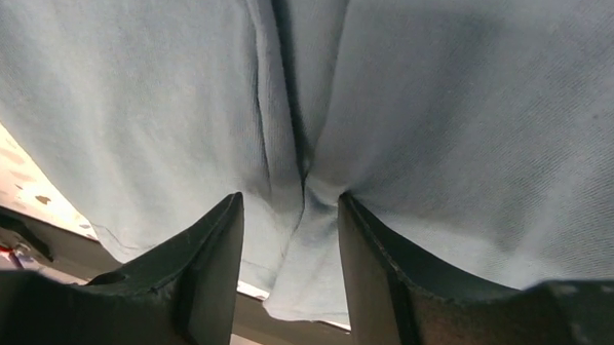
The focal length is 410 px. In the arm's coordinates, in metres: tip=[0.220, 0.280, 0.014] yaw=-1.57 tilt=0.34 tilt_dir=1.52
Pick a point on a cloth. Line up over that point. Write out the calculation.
Cloth: at (293, 52)
Going straight down, the gripper lands at: (289, 199)
Error right in the picture ~ 0.001 m
Error up in the picture ~ 0.063 m
Picture right, in the arm's axes = (cos(yaw), sin(yaw)) = (cos(-1.57), sin(-1.57)) = (0.001, -1.000)
Picture up, in the arm's axes = (-sin(yaw), cos(yaw)) = (1.000, 0.001)
Move = error right * picture right + error up * picture up = 0.001 * (0.001, -1.000) + 0.063 * (1.000, 0.001) = (0.063, -0.001) m
New position = tip + move = (0.220, 0.280) + (0.063, -0.001) = (0.283, 0.279) m
Distance to move = sqrt(0.063**2 + (-0.001)**2) = 0.063 m
Lined up before the move (within 0.02 m)? 0.063 >= 0.02, so no
